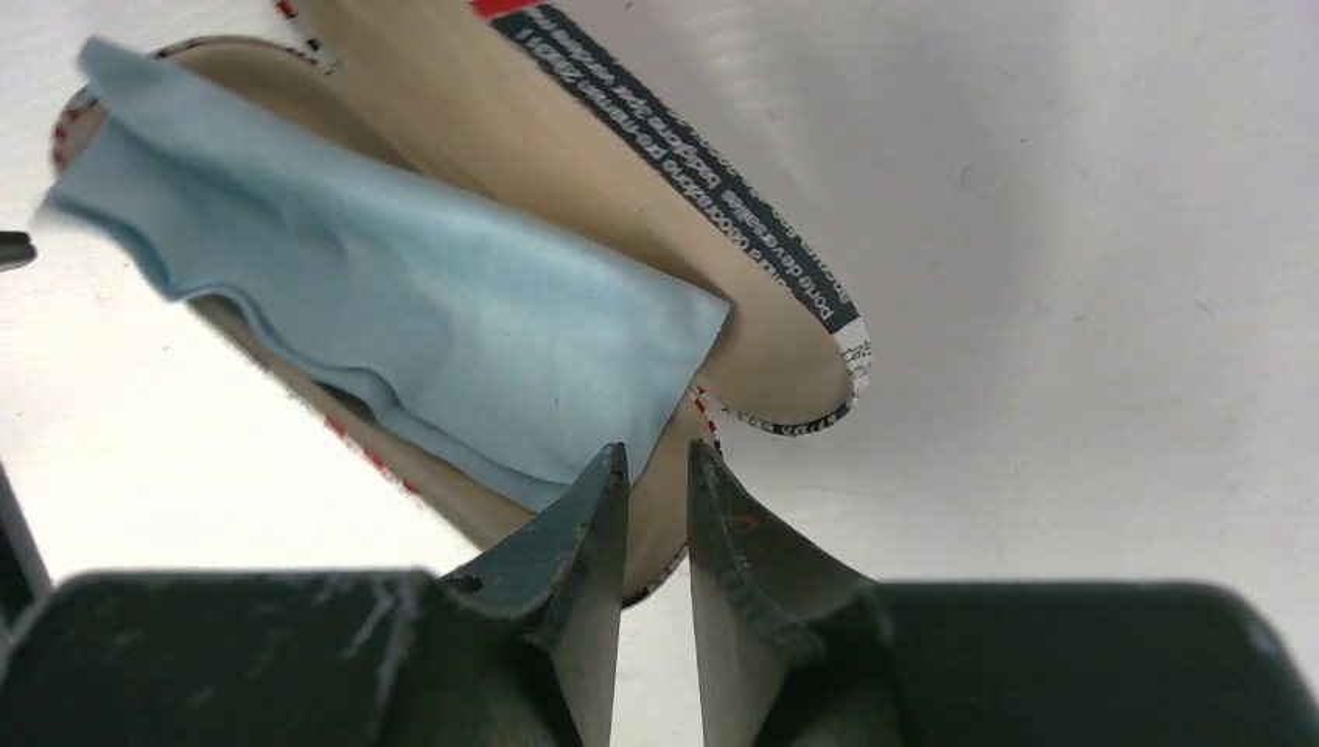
Edge to edge, the light blue cloth spans 4.9cm.
The light blue cloth is at a depth of 15.5cm.
The true length of the light blue cloth, not its pixel size, is 13.2cm.
